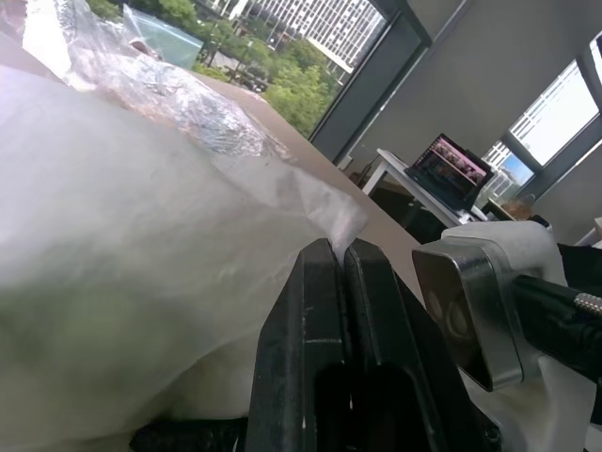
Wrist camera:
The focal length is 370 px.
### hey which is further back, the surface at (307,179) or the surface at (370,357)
surface at (307,179)

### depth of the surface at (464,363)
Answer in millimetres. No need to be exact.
108

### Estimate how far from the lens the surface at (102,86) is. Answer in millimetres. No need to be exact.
266

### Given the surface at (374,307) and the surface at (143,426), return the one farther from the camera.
surface at (143,426)

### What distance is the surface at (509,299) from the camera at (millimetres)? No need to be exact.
99

